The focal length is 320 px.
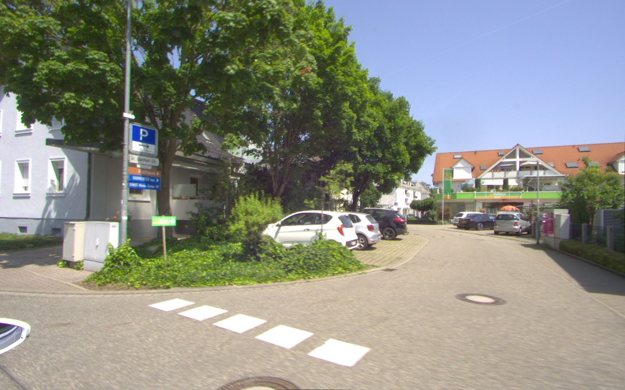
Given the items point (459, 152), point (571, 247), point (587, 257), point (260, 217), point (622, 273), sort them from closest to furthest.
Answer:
point (260, 217) < point (622, 273) < point (587, 257) < point (571, 247) < point (459, 152)

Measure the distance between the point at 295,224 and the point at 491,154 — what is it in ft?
175

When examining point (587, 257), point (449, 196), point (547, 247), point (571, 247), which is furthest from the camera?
point (449, 196)

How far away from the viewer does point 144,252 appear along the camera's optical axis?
8621mm

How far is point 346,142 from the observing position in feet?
50.4

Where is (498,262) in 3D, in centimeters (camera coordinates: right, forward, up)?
(567, 975, -182)

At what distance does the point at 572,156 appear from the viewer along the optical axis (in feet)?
157

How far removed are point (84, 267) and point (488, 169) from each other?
171 feet

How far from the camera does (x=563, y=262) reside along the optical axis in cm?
1041

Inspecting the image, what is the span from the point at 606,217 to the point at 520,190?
31.2m

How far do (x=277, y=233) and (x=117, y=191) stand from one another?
783 centimetres

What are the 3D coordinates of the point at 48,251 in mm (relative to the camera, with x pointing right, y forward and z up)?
(-8370, 10097, -1544)

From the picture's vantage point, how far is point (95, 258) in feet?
23.8

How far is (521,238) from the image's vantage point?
67.6 ft

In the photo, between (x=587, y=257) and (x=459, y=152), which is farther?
(x=459, y=152)

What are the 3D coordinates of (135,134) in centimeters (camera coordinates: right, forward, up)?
(-397, 715, 144)

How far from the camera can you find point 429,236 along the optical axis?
69.0ft

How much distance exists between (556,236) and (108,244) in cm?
1673

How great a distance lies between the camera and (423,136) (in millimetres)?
24358

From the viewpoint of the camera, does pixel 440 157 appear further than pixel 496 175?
Yes

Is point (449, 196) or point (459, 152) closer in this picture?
point (449, 196)

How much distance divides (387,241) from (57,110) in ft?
45.5

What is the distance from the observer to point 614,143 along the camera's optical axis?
47943 millimetres
